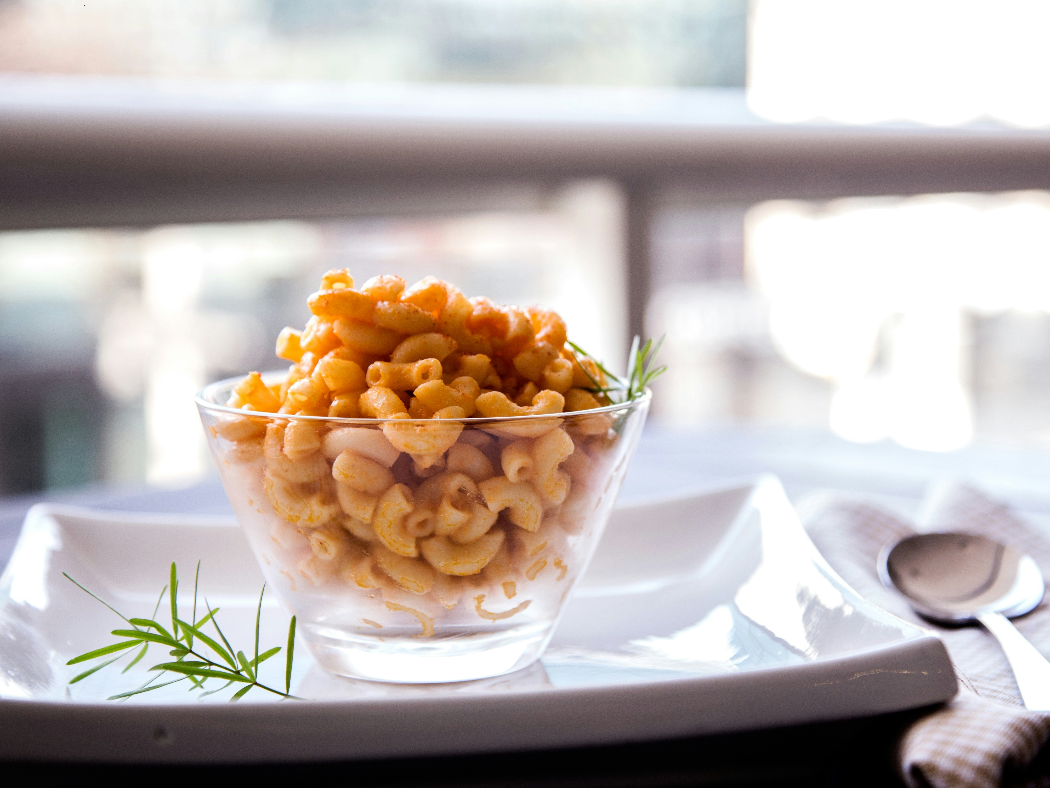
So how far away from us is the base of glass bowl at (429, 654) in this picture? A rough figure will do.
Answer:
0.46 meters.
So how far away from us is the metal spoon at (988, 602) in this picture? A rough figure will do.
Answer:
0.52 meters.
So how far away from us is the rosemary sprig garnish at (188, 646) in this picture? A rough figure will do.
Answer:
0.44 meters.
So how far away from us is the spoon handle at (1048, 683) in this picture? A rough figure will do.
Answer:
0.45 meters.
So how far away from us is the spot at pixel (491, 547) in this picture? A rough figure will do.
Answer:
0.44 meters.
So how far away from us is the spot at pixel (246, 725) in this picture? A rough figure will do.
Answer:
0.38 meters.
